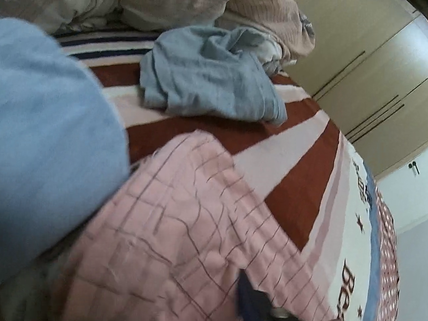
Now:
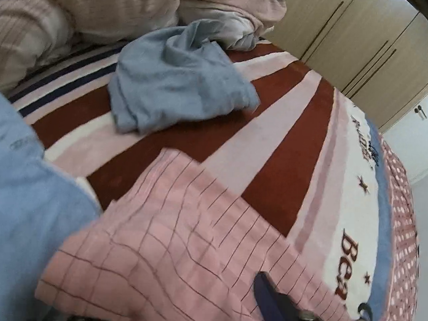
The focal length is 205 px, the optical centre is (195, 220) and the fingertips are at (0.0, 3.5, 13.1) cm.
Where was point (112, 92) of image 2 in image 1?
[143, 68]
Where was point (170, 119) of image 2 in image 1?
[202, 106]
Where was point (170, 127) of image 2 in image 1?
[196, 116]
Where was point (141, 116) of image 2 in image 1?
[173, 95]
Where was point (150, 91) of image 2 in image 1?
[188, 74]
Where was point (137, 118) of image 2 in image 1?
[168, 96]
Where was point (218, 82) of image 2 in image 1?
[255, 86]
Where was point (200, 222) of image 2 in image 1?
[227, 214]
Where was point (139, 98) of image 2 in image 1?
[174, 78]
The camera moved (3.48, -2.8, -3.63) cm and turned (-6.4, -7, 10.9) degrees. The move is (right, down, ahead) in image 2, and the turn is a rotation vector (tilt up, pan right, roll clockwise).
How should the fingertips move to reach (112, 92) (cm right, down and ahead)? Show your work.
Match in image 1: (143, 68)
Lens distortion: too large to triangulate
Estimated depth ≈ 22.8 cm
Right of the camera ≈ -11.6 cm
Down from the camera ≈ -17.9 cm
From the fingertips = (right, down, depth) - fingertips = (-11.6, -17.9, 22.8) - (0.0, 3.5, 13.1) = (-11.6, -21.4, 9.7) cm
Between the fingers? no
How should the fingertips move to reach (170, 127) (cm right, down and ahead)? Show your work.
Match in image 1: (196, 116)
Lens distortion: large, but it has little effect on this depth
With the camera's turn undone = (196, 116) rotated by (6.4, 7, -10.9) degrees = (199, 85)
Shift in y = 85 - 127 = -42 px
Pixels from centre = 85 - 220 = -135 px
Depth = (focal length * move down - pixels from centre * move ahead) / shift = (205 * (-2.8) - (-135) * (-3.63)) / (-42) = (-574 - 490.05) / (-42) = -1064.05 / (-42) = 25.3 cm
Right of the camera ≈ -3.4 cm
Down from the camera ≈ -12.4 cm
From the fingertips = (right, down, depth) - fingertips = (-3.4, -12.4, 25.3) - (0.0, 3.5, 13.1) = (-3.4, -15.9, 12.2) cm
Between the fingers? no
